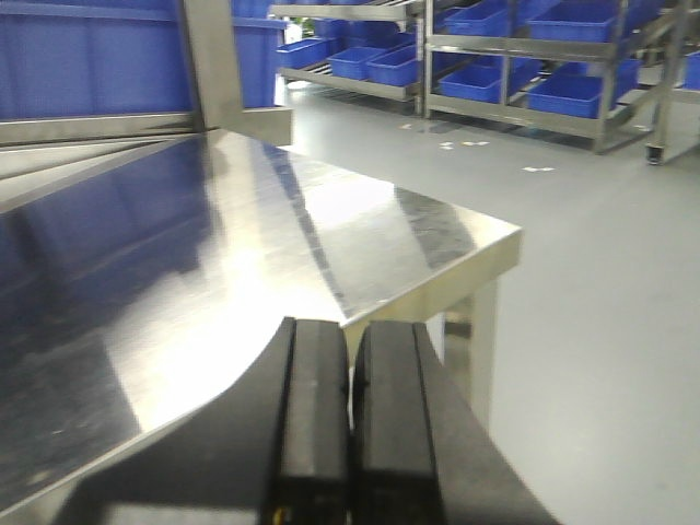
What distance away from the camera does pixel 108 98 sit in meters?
0.82

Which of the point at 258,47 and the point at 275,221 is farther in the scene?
the point at 258,47

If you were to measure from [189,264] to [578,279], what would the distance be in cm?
157.8

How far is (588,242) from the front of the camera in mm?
1968

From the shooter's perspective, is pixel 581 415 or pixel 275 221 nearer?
pixel 275 221

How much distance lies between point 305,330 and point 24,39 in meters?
0.80

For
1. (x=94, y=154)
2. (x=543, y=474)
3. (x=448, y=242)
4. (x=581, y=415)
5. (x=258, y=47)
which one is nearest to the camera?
(x=448, y=242)

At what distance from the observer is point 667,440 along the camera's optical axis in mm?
1159

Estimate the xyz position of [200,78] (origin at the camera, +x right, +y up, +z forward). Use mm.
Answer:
(-219, 250, 849)

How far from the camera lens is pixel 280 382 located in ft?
0.30

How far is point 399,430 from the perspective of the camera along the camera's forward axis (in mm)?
82

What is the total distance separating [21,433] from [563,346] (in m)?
1.42

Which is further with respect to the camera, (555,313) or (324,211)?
(555,313)

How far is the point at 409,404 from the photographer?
8.8cm

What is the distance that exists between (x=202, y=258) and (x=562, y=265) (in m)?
1.63

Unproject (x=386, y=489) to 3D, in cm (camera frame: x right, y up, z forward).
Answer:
(0.6, -3.4, 7.4)

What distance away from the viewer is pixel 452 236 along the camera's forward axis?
1.508ft

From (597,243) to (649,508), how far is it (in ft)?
3.61

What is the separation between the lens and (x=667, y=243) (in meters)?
1.92

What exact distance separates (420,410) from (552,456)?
4.008 ft

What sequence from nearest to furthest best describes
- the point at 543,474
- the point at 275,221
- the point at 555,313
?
1. the point at 275,221
2. the point at 543,474
3. the point at 555,313

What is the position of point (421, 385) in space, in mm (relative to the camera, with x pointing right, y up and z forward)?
(14, -26, 94)

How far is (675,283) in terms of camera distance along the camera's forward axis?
168.9cm
